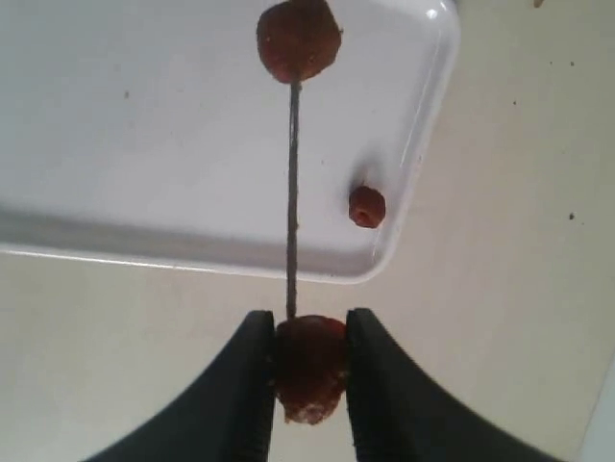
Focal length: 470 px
The distance between the lens and the surface at (x=47, y=376) is 28 centimetres.
Relative to the camera, the surface at (x=410, y=71) sits at a depth of 30 centimetres.
The camera sees the surface at (x=190, y=222) at a depth of 28 centimetres.
